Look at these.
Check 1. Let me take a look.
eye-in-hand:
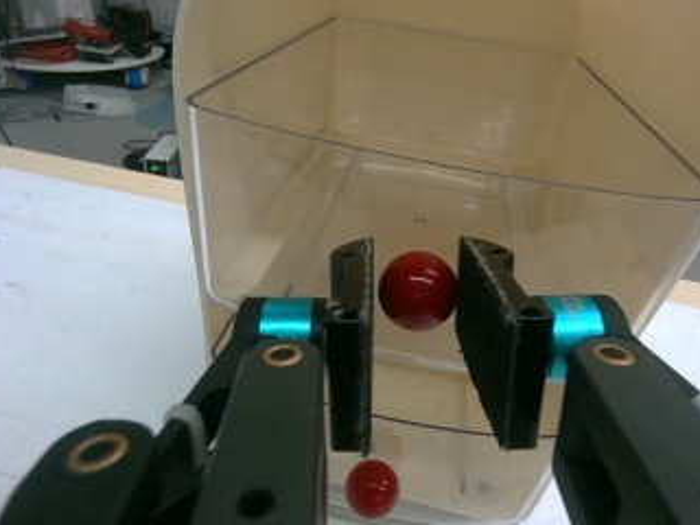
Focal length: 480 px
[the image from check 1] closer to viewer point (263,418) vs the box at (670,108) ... point (263,418)
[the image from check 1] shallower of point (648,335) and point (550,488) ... point (550,488)
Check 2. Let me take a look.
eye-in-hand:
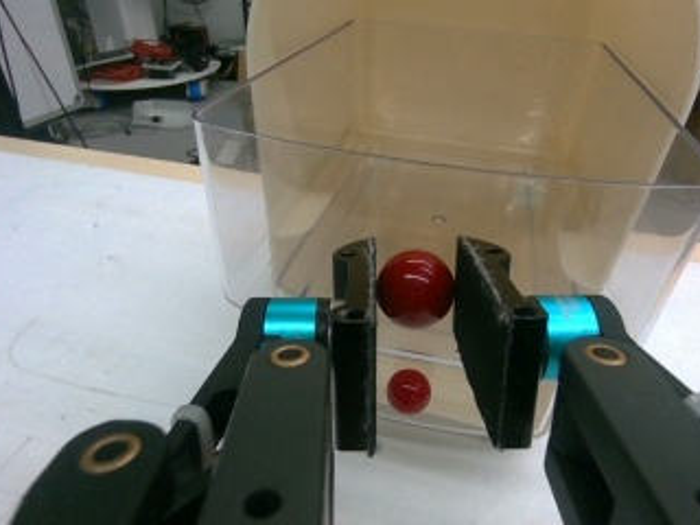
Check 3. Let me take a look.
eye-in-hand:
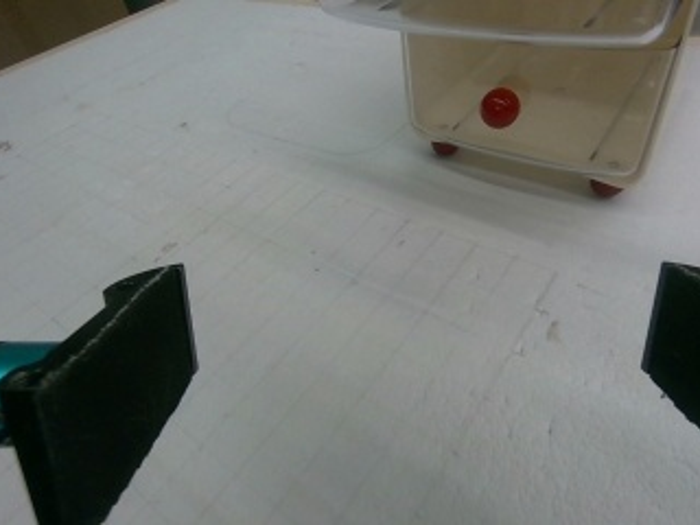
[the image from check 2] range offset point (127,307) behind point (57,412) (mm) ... 65
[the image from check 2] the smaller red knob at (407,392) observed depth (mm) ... 178
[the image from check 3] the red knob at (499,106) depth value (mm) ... 203
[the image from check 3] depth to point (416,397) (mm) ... 174
